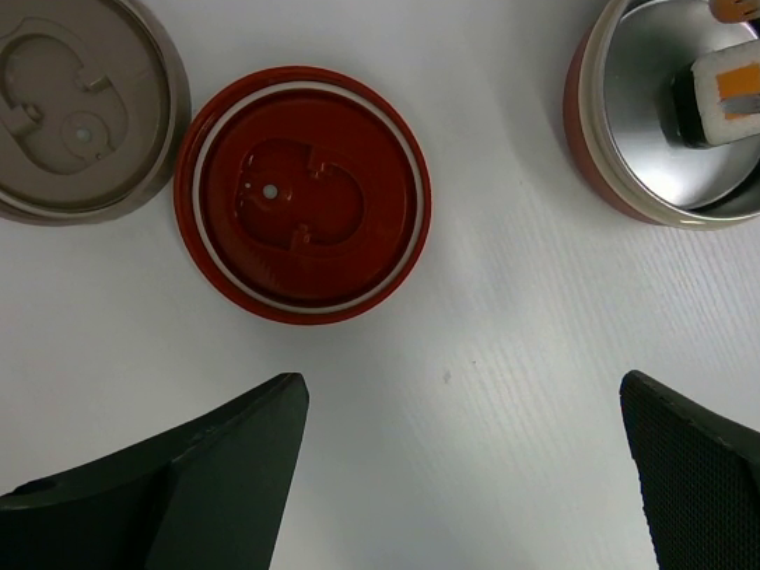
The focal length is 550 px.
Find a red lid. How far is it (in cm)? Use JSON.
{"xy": [303, 199], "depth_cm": 26.4}
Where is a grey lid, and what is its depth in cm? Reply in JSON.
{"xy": [94, 91], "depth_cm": 24.8}
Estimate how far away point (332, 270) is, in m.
0.27
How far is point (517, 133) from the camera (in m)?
0.27
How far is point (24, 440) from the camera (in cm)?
27.7
